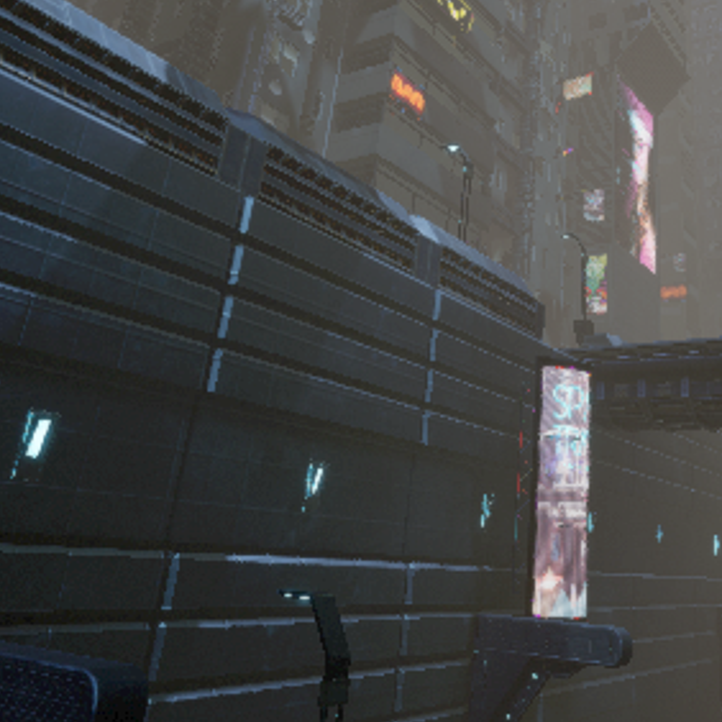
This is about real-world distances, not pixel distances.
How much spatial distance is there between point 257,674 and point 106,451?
4711 millimetres

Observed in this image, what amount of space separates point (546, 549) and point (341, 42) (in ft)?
78.8

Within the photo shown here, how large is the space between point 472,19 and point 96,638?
3463cm

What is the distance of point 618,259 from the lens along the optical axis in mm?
56072

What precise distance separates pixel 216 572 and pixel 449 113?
2819cm

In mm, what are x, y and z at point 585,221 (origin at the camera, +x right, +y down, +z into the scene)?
(16346, -10097, 57324)

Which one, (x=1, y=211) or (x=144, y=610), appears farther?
(x=144, y=610)

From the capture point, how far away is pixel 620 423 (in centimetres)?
2520

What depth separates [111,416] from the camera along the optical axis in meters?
13.4

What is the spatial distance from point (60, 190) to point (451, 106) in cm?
2909

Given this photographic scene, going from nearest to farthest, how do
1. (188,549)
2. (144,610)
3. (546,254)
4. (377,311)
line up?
(144,610), (188,549), (377,311), (546,254)

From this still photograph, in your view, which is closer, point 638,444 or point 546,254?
point 638,444

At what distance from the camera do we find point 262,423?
616 inches

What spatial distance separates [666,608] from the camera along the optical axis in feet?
95.8

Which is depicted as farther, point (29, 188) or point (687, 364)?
point (687, 364)

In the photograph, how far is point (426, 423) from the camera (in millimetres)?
19052

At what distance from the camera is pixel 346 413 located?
670 inches

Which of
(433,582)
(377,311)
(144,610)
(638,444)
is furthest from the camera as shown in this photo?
(638,444)

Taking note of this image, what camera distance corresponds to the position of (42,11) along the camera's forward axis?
1283 cm

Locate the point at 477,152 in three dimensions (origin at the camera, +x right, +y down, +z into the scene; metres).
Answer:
(5.79, -10.39, 39.43)

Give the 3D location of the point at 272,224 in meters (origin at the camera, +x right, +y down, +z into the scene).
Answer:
(-1.57, -2.62, 15.61)

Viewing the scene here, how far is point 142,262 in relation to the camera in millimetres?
13802

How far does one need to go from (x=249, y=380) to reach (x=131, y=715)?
6.74 meters
